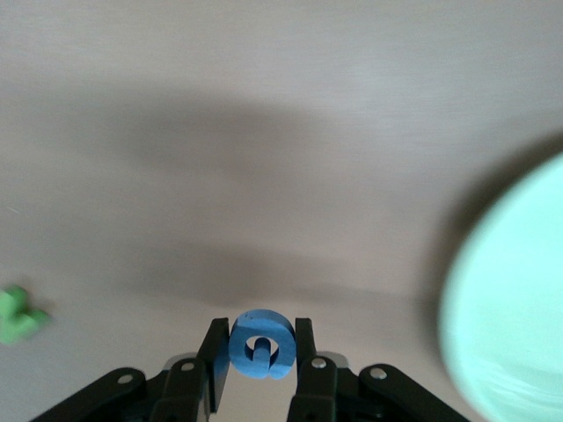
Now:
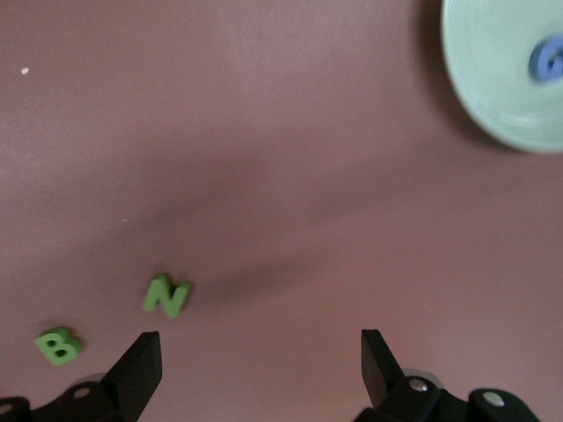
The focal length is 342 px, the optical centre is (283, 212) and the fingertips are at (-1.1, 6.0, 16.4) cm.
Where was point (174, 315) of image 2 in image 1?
[8, 340]
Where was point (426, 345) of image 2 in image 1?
out of view
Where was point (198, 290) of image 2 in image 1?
[55, 328]
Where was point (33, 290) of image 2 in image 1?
out of view
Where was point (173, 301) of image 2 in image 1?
[16, 325]
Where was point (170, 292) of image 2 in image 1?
[14, 314]
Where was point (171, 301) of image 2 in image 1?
[13, 325]
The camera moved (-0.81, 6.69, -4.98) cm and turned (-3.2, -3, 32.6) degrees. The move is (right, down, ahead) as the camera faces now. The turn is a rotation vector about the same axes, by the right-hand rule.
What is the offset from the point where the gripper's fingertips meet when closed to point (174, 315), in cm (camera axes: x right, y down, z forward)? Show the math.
Match in image 1: (8, 340)
Lens distortion: small
Without the rotation = (8, 340) rotated by (3.2, 3, -32.6) degrees = (141, 430)
Shift in y = 430 - 315 = 115 px
Pixels from centre = 430 - 212 = 218 px
Depth = (focal length × move down - pixels from centre × move ahead) / shift = (342 × 6.69 - 218 × (-4.98)) / 115 = (2287.98 - (-1085.64)) / 115 = 3373.62 / 115 = 29.3 cm
Right of the camera = (x - centre x) × depth / focal length = (174 - 283) × 29.3 / 342 = -9.3 cm
Down from the camera = (y - centre y) × depth / focal length = (315 - 212) × 29.3 / 342 = 8.8 cm
From the fingertips = (right, down, depth) - fingertips = (-9.3, 8.8, 29.3) - (-1.1, 6.0, 16.4) = (-8.2, 2.8, 12.9) cm
Between the fingers? no
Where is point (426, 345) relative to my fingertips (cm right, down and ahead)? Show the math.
Match in image 1: out of view, so can't triangulate
Depth by eye ≈ 33.4 cm
Right of the camera ≈ 14.1 cm
Down from the camera ≈ 13.1 cm
From the fingertips = (right, down, depth) - fingertips = (14.1, 13.1, 33.4) - (-1.1, 6.0, 16.4) = (15.2, 7.1, 17.0) cm
Between the fingers? no
